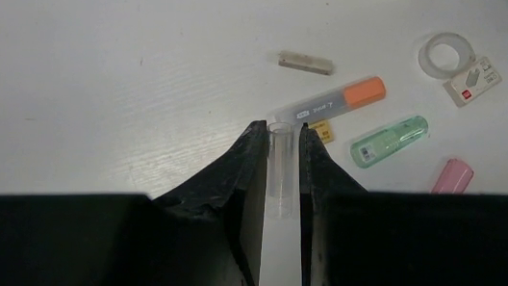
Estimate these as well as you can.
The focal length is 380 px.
Prompt: how far is the tape roll near column 451, row 39 from the pink marker near column 456, row 176 in real life
Tell me briefly.
Response: Best guess: 14.4 cm.

Prompt: please estimate depth for the pink marker near column 456, row 176
Tell me briefly.
Response: It's roughly 37.7 cm from the lens.

Prompt: how long is the small pale eraser near column 470, row 83
Tell me briefly.
Response: Around 5.5 cm, longest side.

Prompt: Hey, how wide's the small pale eraser near column 470, row 83? Tell me briefly.
Response: roughly 3.0 cm

Prompt: Estimate the distance from the camera to the small pale eraser near column 470, row 83. Tell me briefly.
Response: 39.5 cm, roughly.

Prompt: How far is the orange marker near column 358, row 94 located from the small pale eraser near column 470, row 83? Tell me briefly.
Response: Just about 12.2 cm.

